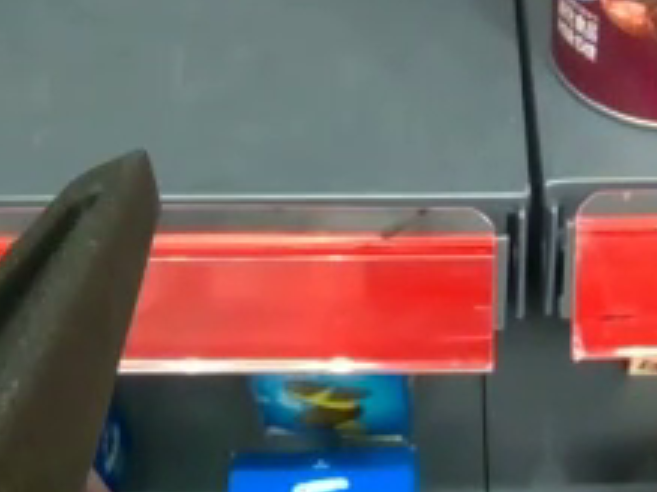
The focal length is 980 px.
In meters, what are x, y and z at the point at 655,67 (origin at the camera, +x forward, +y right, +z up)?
(0.225, 0.079, 0.043)

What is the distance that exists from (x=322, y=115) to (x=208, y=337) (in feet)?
0.212

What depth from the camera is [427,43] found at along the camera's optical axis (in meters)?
0.272

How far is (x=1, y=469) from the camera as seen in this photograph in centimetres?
8.6

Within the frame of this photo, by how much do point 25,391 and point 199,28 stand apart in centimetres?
21.1

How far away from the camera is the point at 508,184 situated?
0.779 ft

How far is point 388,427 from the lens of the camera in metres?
0.589

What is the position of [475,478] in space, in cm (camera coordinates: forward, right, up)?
(58.9, 9.1, -14.1)

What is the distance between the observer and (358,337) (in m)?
0.248

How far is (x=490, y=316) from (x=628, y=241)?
3.9 cm

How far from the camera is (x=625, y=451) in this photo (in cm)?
58.4

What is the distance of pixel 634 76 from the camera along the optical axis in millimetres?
230

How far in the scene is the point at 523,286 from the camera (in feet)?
0.794

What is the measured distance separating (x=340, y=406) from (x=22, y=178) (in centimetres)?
34.3

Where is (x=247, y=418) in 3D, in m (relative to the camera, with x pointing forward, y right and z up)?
(0.617, -0.047, -0.106)

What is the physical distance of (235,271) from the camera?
0.244m

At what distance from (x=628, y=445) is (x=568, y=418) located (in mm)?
40

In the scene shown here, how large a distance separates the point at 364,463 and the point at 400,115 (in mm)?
258
